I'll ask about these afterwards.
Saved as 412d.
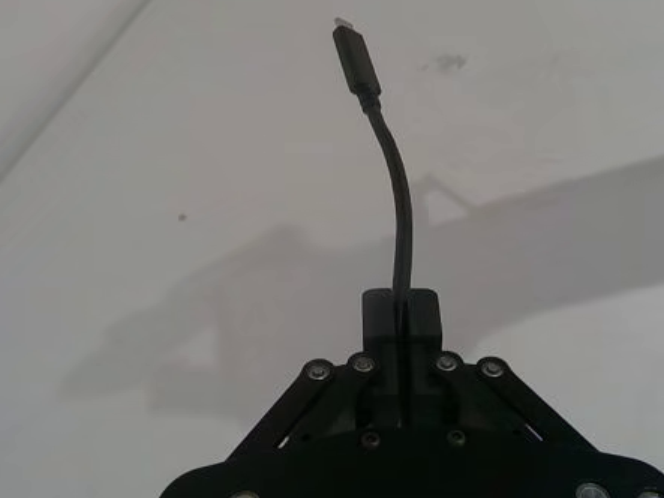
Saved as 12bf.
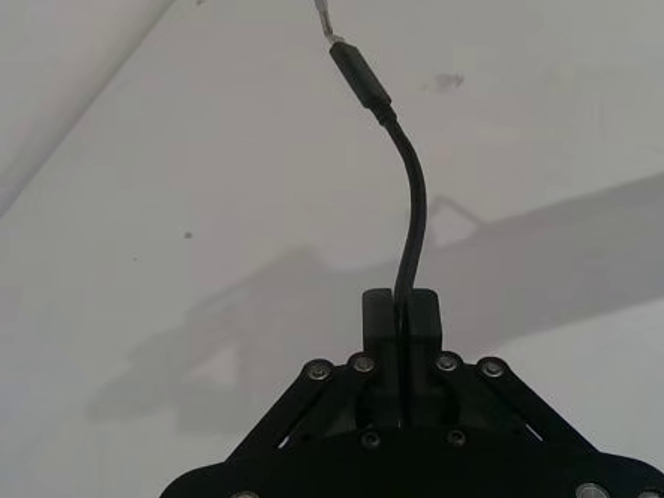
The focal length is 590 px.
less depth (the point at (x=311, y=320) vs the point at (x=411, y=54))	the point at (x=311, y=320)
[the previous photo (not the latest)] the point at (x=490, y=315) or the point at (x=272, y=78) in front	the point at (x=490, y=315)
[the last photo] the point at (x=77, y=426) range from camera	33.6 cm
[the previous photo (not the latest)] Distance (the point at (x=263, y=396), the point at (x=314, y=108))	20.4 cm
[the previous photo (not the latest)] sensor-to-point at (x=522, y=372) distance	24.2 cm
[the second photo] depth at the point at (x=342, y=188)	36.4 cm
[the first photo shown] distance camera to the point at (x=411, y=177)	33.0 cm
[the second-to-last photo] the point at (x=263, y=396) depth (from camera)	28.4 cm
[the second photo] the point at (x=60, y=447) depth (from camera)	33.2 cm
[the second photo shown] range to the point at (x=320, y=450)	11.3 cm
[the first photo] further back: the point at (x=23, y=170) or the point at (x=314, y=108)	the point at (x=23, y=170)
